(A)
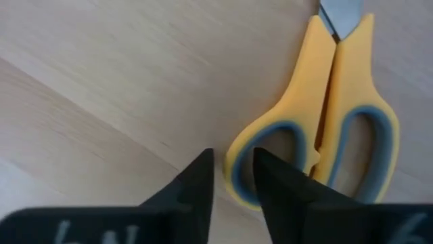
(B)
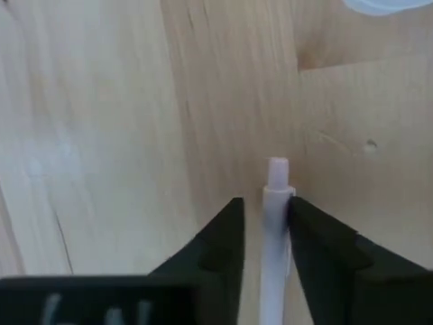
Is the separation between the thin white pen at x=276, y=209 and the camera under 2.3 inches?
No.
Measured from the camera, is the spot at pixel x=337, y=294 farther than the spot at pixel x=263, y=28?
No.
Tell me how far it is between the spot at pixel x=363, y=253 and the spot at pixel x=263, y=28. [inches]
3.1
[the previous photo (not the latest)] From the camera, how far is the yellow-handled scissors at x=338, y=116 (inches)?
3.6
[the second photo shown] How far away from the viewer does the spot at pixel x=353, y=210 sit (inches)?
4.1
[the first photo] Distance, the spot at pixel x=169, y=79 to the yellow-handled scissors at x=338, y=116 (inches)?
2.9
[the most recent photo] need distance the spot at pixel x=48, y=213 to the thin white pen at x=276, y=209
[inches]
4.2
